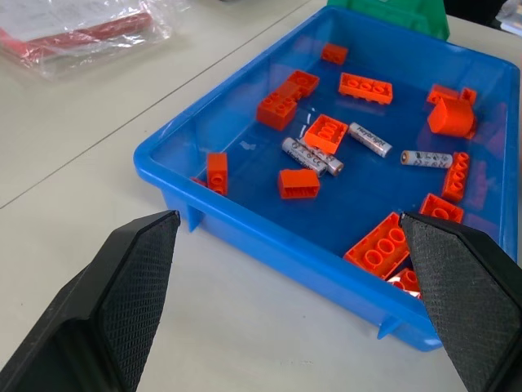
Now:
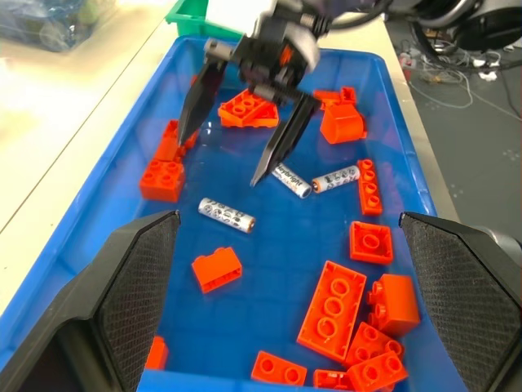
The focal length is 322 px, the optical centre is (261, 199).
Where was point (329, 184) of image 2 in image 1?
[417, 159]
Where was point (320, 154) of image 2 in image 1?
[420, 137]
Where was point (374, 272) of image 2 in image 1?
hidden
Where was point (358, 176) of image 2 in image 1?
[449, 164]
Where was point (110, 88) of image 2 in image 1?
[254, 38]
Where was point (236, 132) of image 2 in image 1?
[349, 100]
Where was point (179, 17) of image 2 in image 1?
out of view
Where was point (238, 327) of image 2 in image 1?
[299, 231]
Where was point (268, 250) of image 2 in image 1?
[344, 189]
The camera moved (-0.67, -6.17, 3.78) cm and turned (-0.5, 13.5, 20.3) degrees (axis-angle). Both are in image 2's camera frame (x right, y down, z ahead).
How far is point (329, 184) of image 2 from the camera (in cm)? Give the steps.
Same point in image 1: (417, 159)
Lens distortion: small
With the camera's turn undone = (417, 159) rotated by (0.5, -13.5, -20.3) degrees = (311, 124)
Parallax in y = 124 - 184 = -60 px
Pixels from centre = 124 - 199 = -75 px
Depth = (focal length × move down - pixels from centre × move ahead) / parallax = (322 × (-6.17) - (-75) × 3.78) / (-60) = (-1986.74 - (-283.5)) / (-60) = -1703.24 / (-60) = 28.4 cm
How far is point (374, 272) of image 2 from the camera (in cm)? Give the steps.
Same point in image 1: hidden, so can't triangulate
Depth ≈ 23.3 cm
